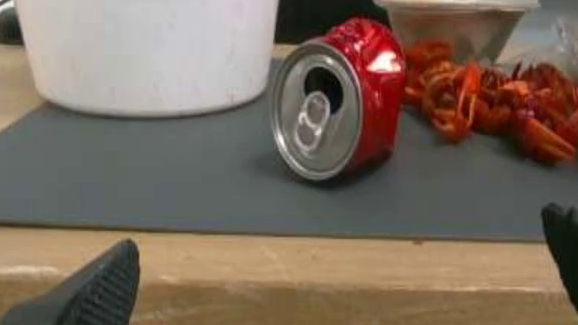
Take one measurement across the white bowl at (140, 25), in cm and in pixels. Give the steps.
Actual size ~ 18.2 cm
Endpoints: (19, 16), (273, 35)
Apparent size = sqrt((273 - 19)**2 + (35 - 16)**2) = 255 px
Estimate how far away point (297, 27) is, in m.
0.685
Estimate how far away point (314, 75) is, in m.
0.253
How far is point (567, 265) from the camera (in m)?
0.109
